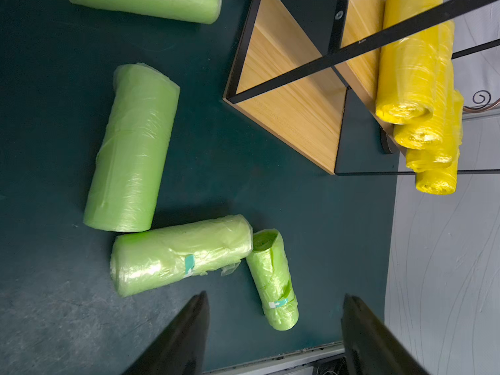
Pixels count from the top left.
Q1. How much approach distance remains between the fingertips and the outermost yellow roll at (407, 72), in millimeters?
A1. 159 millimetres

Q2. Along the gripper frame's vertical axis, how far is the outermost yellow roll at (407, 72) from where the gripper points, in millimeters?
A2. Up 81 millimetres

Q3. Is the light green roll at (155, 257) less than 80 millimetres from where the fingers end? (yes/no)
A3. No

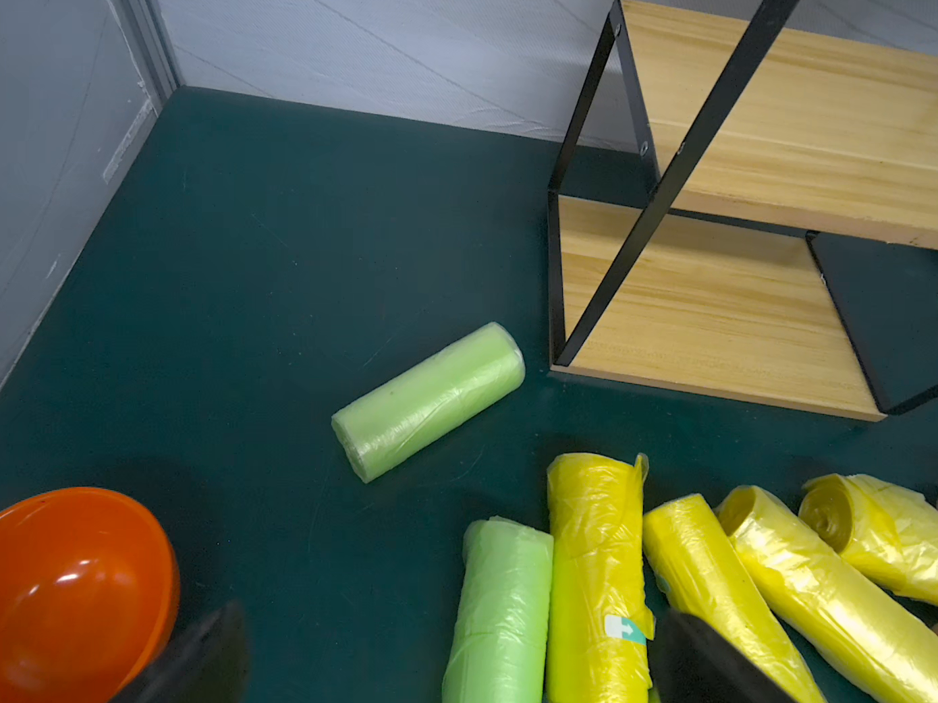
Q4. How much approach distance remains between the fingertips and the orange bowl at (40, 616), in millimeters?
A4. 98 millimetres

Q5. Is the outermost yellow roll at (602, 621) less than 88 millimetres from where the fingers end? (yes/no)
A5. No

